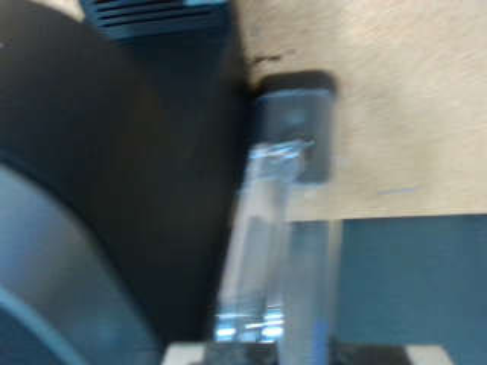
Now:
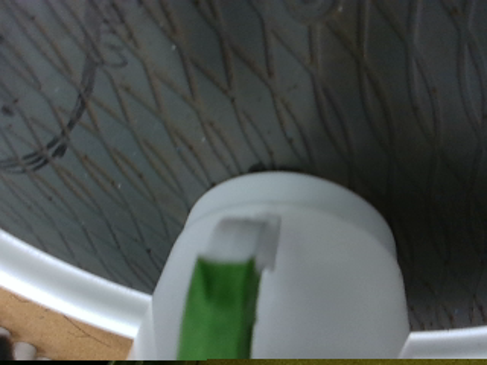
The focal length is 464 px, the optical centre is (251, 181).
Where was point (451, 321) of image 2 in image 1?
out of view
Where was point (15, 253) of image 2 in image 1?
out of view
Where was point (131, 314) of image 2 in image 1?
out of view
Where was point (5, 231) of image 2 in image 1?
out of view
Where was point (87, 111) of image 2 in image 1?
out of view
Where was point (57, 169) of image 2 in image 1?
out of view
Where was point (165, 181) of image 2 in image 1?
out of view
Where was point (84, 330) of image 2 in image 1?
out of view
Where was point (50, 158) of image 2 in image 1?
out of view
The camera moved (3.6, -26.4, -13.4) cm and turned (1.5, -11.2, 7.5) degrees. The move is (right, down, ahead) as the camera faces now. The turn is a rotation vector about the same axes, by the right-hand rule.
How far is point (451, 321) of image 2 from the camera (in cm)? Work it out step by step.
In image 1: out of view, so can't triangulate
Depth by eye ~ 15.5 cm
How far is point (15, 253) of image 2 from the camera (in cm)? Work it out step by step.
In image 1: out of view, so can't triangulate
Depth by eye ~ 16.4 cm
